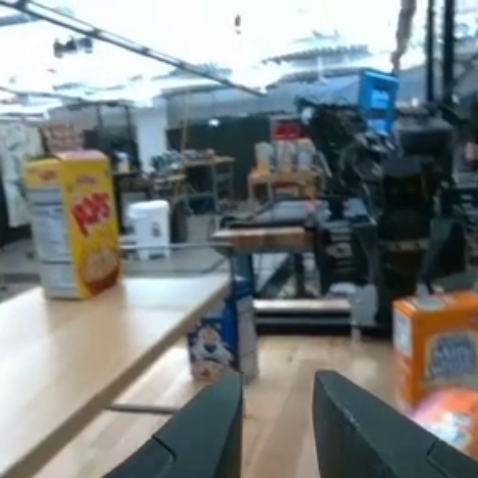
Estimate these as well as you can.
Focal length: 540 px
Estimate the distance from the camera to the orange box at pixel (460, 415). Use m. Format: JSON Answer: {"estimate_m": 0.272}
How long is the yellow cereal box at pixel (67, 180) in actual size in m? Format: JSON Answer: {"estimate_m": 0.124}
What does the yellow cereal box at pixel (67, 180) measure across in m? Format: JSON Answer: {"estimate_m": 0.078}
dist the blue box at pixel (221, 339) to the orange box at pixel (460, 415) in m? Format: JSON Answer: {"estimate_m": 0.364}
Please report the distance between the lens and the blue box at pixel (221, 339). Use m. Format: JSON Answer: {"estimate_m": 0.612}
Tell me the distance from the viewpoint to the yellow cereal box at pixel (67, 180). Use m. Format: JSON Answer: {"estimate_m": 0.451}
